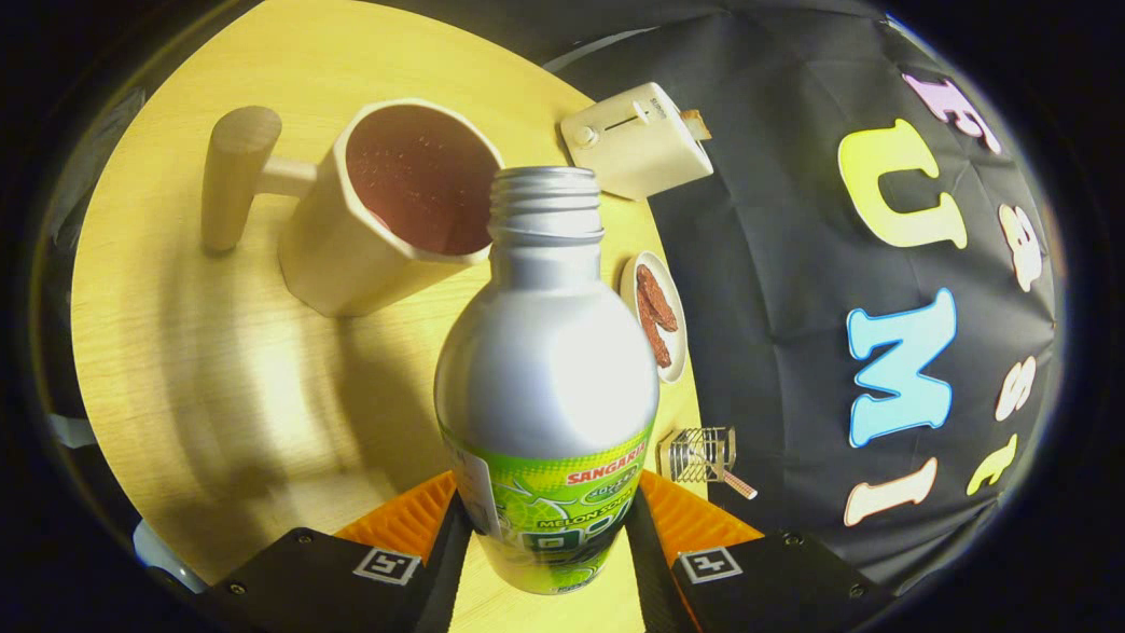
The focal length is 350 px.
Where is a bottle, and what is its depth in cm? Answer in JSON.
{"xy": [547, 387], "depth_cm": 7.6}
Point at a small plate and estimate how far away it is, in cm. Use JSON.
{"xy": [677, 344], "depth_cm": 52.3}
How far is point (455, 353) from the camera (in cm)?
8.5
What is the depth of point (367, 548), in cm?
6.9
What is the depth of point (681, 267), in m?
0.695
